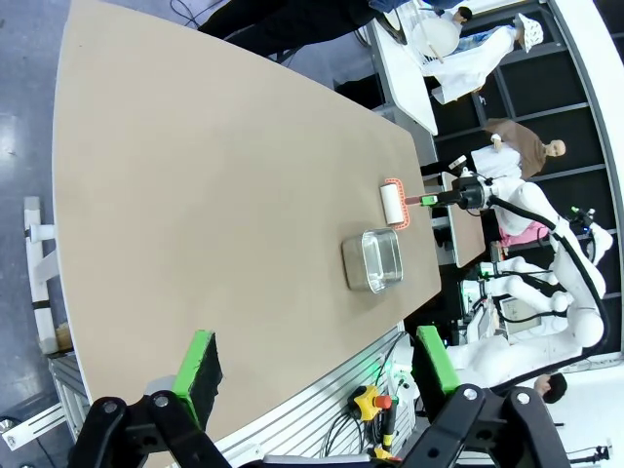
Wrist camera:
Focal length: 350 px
### Give me the depth of the roller at (393, 205).
90.2 cm

### How far does the point at (328, 421) lie from the point of view of this shot?
81.3 cm

### Find the depth of the point at (208, 60).
49.1 cm

### depth of the point at (392, 55)
141.9 cm

